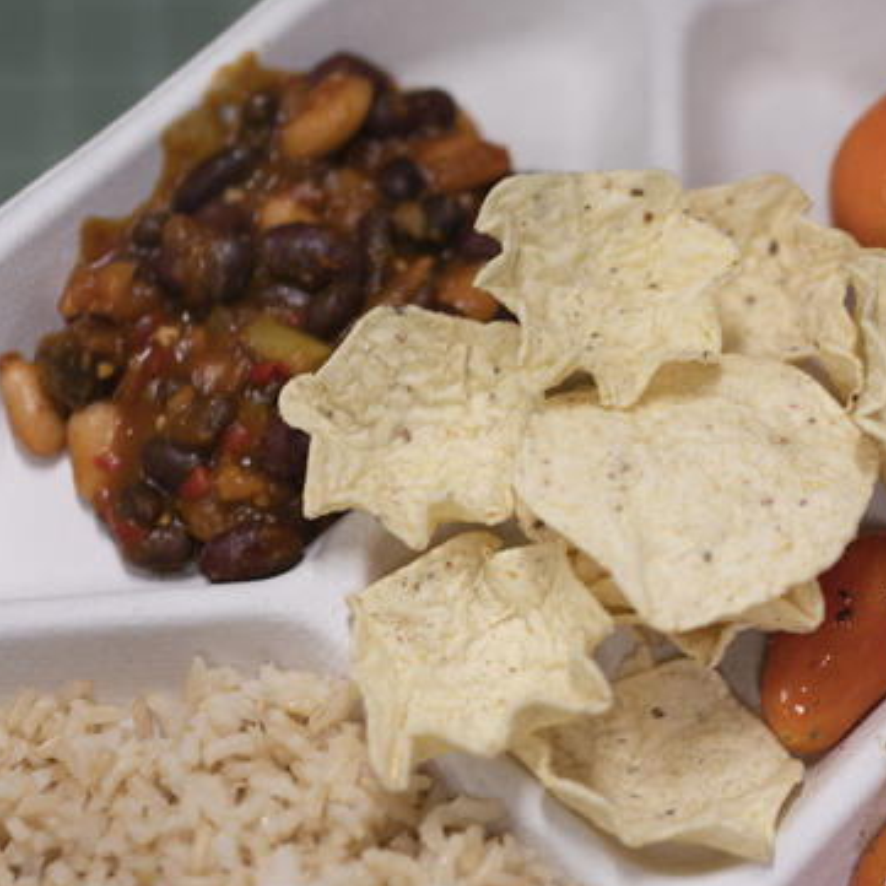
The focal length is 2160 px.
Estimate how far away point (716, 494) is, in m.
0.320
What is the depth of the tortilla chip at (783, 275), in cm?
33.9
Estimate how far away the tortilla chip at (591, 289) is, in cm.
32.8
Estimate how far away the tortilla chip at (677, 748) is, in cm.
33.6
